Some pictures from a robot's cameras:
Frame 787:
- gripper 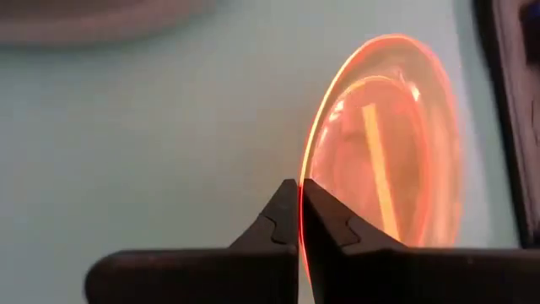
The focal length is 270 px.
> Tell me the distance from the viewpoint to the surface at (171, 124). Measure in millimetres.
About 135 mm.
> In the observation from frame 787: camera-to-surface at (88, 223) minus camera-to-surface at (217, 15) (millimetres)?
About -28 mm.
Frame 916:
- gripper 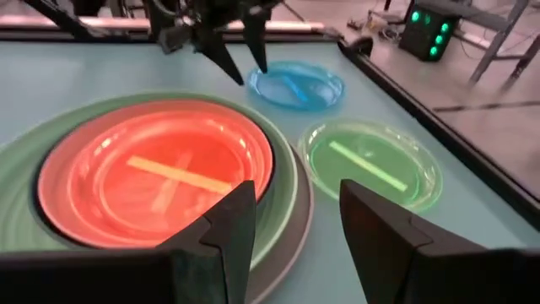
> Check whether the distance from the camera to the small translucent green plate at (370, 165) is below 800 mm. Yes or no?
Yes.
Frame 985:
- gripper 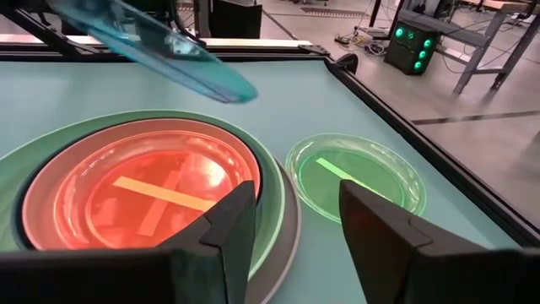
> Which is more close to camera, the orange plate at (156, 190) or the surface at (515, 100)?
The orange plate at (156, 190).
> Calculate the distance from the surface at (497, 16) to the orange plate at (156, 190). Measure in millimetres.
About 3312 mm.
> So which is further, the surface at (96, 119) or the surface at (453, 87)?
The surface at (453, 87).
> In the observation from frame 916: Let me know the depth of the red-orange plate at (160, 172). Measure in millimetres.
About 244 mm.
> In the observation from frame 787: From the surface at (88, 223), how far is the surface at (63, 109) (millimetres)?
About 50 mm.
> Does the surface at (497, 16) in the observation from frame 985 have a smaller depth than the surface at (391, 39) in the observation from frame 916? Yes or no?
Yes.
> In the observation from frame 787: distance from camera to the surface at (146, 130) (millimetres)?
About 130 mm.
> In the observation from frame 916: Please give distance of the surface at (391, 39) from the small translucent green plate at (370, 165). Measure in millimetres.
About 3671 mm.
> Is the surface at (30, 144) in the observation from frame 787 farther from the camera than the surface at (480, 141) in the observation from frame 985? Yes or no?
No.
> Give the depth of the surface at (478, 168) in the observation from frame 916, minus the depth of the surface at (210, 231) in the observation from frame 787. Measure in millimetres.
174 mm.
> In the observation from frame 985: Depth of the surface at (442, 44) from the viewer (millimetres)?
About 3344 mm.
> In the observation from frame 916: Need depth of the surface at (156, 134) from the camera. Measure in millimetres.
About 278 mm.
